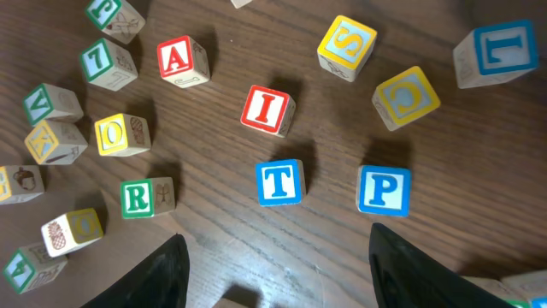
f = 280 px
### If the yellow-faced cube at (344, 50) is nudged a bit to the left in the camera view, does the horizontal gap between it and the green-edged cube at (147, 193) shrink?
Yes.

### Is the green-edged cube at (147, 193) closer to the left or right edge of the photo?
Left.

